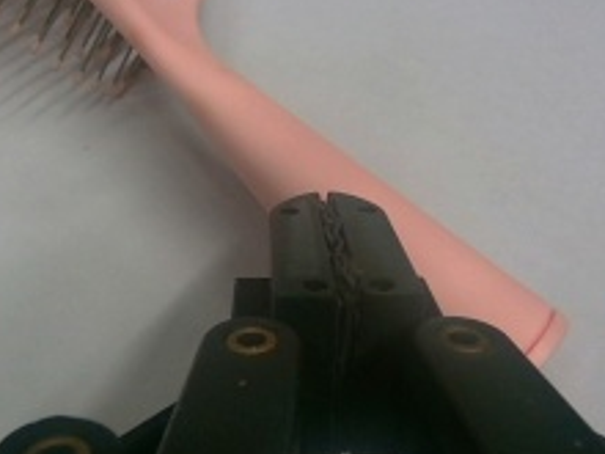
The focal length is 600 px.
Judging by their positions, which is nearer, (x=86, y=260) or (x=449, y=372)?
(x=449, y=372)

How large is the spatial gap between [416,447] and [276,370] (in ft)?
0.066

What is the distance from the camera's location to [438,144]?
15.7 centimetres

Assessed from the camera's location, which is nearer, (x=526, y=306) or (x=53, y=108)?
(x=526, y=306)

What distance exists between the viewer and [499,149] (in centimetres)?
15.9

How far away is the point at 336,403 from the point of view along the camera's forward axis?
0.252 ft

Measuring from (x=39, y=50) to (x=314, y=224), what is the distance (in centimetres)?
10.3

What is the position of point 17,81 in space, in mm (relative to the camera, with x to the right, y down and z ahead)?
(-72, -37, 145)

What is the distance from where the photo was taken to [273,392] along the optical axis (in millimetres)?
61

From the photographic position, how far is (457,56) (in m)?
0.175

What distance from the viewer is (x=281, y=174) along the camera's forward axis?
0.337 ft

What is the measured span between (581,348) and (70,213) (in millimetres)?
116

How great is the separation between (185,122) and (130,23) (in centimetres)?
4.1

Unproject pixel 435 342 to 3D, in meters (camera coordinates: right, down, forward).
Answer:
(0.015, 0.014, 0.071)

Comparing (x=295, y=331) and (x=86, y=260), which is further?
(x=86, y=260)

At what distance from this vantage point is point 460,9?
0.612 ft

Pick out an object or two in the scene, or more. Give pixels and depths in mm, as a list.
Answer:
- hairbrush (262, 127): 104 mm

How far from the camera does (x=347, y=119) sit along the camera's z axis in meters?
0.156
